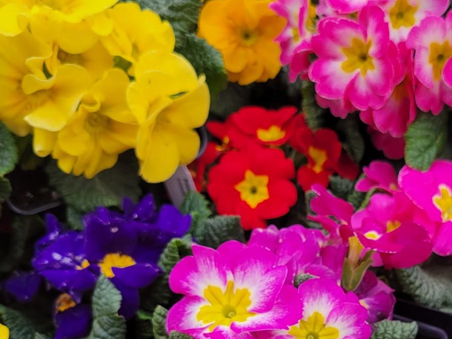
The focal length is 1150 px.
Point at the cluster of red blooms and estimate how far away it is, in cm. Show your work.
Pixel: (266, 163)
Endpoints: (196, 178), (342, 147)
Size in the image = √((342 - 196)² + (178 - 147)²) = 149 px
Physical size ≈ 6.9 cm
Distance = focal length · physical size / size in the image = 1150 · 6.9 / 149 = 53.3 cm
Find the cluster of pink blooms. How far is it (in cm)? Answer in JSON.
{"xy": [415, 35], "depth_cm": 46.6}
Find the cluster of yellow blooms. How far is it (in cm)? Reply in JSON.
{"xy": [86, 68], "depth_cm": 45.8}
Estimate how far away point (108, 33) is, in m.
0.456
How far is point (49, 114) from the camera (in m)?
0.450
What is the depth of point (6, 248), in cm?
50.8
